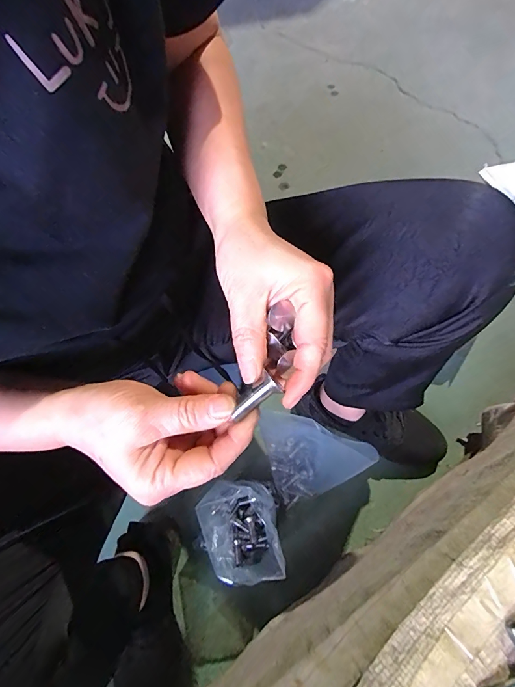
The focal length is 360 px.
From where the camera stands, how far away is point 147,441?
0.668 ft

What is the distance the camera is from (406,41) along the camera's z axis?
1.064m

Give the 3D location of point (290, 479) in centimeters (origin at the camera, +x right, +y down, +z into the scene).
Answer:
(5.4, 21.7, 58.0)

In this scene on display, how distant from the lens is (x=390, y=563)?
1.170 feet

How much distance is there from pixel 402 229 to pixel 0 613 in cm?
38.5

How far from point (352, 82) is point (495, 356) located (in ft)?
2.712

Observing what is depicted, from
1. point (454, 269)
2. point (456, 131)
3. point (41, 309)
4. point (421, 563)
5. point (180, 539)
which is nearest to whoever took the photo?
point (41, 309)

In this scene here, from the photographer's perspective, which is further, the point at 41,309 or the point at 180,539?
the point at 180,539

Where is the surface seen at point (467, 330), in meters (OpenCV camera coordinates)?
(0.176, -0.011, 0.304)

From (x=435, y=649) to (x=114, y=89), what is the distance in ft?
1.294

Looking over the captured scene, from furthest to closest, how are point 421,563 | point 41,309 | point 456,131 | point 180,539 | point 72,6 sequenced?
point 456,131 → point 180,539 → point 421,563 → point 41,309 → point 72,6

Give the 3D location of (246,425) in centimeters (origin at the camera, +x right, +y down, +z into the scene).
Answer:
(-0.6, 4.8, 21.5)

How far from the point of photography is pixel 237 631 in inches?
20.81

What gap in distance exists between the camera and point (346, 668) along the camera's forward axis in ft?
0.894

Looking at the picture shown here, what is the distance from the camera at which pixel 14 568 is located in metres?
0.257

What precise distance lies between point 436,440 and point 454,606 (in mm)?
358

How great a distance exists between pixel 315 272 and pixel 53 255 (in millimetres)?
146

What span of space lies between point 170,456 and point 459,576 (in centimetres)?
23.5

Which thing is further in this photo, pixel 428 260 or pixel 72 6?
pixel 428 260

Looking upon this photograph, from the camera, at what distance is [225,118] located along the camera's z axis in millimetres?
271

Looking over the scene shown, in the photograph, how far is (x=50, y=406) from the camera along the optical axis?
21.7cm

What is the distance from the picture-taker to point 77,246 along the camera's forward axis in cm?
20.5

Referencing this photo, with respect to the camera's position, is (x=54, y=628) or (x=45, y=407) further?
(x=54, y=628)
